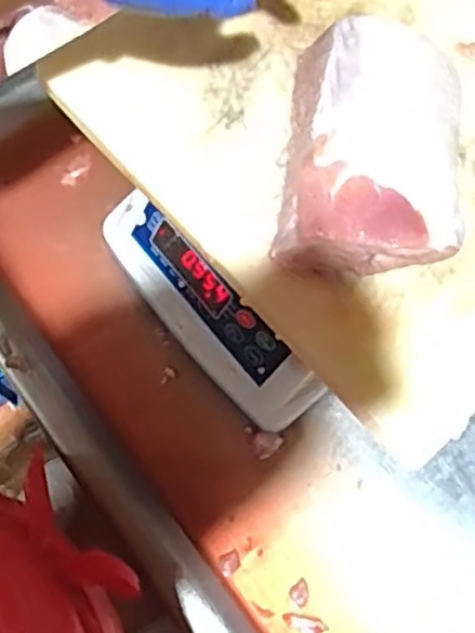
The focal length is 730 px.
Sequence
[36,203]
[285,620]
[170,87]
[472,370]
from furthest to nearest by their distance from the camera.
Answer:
[36,203]
[285,620]
[170,87]
[472,370]

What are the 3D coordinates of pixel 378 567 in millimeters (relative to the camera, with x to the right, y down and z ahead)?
(110, 194, 595)

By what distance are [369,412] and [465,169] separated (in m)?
0.188

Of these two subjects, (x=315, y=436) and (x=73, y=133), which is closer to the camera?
(x=315, y=436)

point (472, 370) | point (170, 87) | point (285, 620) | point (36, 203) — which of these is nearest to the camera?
point (472, 370)

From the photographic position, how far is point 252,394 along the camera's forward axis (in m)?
0.573

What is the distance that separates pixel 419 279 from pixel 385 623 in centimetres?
27.7

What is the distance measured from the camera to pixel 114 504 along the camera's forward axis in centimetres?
59.0

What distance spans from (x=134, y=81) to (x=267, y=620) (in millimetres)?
416

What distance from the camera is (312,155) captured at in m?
0.442

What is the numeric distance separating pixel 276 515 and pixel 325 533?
0.134 ft

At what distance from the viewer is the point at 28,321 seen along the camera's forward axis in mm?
637

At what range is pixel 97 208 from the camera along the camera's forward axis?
667 millimetres

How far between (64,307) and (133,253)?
3.39 inches

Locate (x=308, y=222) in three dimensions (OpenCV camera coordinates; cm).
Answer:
(4.2, -5.6, 42.7)

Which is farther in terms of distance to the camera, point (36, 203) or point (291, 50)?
point (36, 203)

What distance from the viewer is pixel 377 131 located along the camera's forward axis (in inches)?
17.55

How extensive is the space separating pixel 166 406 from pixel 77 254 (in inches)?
6.18

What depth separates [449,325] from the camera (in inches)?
18.32

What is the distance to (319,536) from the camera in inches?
23.65

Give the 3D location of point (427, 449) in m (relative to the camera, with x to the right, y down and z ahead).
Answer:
(0.112, 0.077, 0.441)

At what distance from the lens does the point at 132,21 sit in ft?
1.738

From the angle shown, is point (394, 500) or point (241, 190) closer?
point (241, 190)
